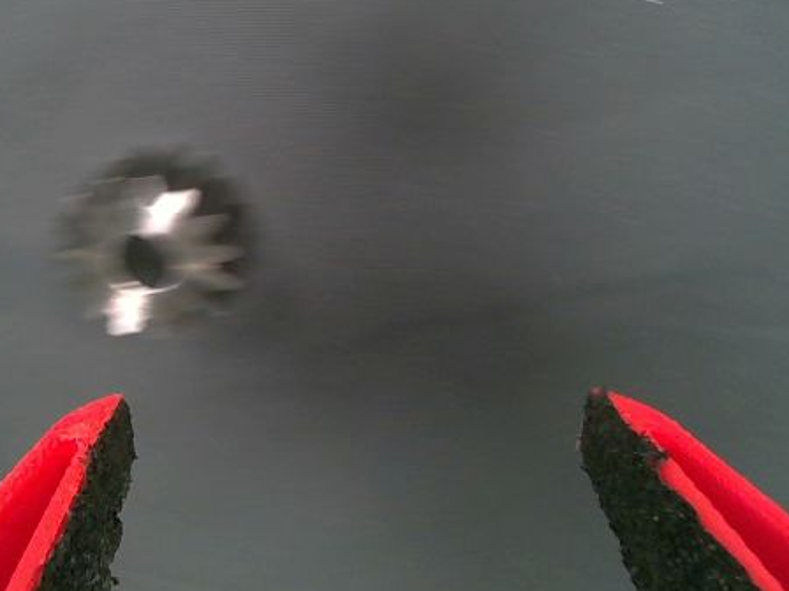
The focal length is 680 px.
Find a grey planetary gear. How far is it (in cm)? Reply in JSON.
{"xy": [150, 248], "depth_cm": 16.3}
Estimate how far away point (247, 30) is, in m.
0.151
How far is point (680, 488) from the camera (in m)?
0.074
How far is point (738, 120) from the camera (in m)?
0.147
